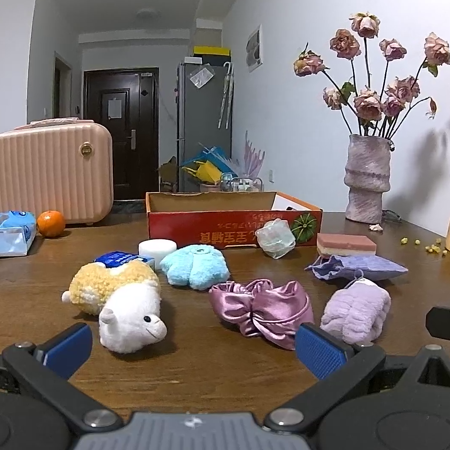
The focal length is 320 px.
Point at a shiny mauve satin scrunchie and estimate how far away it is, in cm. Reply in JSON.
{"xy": [268, 311], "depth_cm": 28.8}
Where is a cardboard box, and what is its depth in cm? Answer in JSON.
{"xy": [218, 219], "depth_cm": 54.8}
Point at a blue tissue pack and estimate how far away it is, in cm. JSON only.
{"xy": [10, 232], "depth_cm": 50.8}
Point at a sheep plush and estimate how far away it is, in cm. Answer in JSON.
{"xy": [123, 296], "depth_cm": 29.6}
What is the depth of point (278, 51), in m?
1.792
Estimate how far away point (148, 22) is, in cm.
366.3
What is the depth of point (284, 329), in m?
0.282
